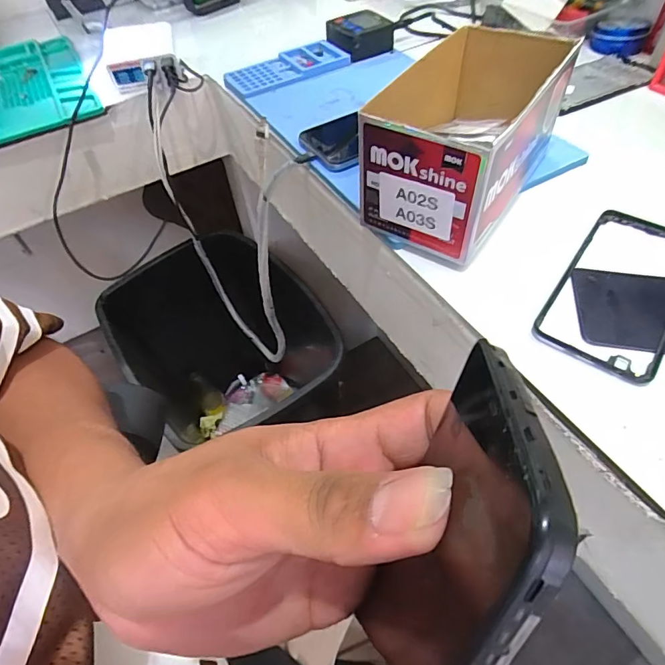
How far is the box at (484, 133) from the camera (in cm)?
35.7
